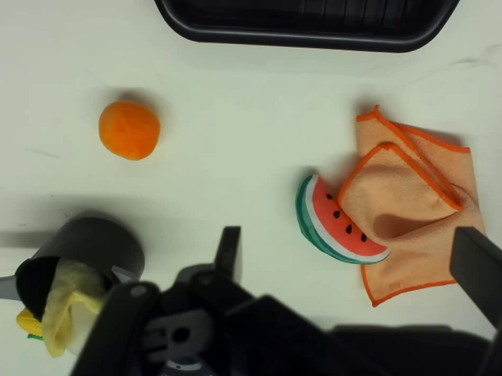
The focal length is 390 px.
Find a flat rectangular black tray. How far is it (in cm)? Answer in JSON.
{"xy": [299, 18], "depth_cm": 34.2}
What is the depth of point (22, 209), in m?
0.45
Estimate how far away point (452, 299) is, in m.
0.53
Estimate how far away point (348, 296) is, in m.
0.53
